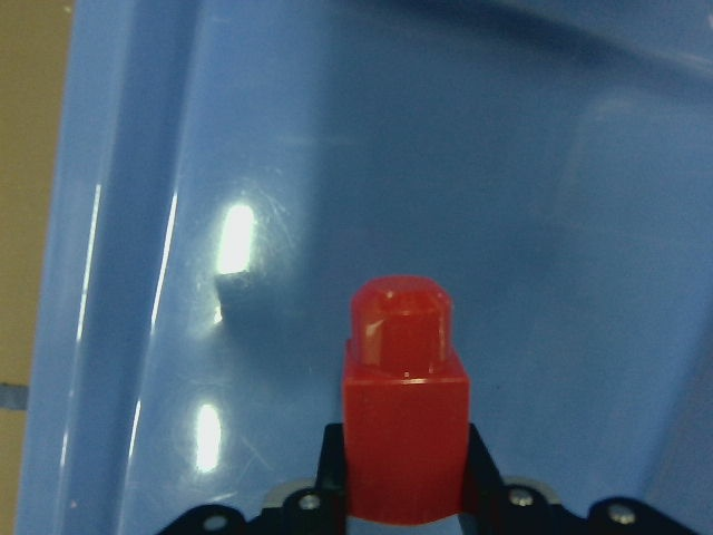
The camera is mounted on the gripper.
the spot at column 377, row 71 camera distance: 0.169 m.
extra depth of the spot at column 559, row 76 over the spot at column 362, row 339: 0.039 m.
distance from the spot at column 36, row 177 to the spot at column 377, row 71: 0.112 m.
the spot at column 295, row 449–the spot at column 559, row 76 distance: 0.167 m.
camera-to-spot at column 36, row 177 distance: 0.161 m.
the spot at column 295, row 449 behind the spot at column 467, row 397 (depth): 0.074 m.
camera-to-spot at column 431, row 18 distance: 0.163 m.
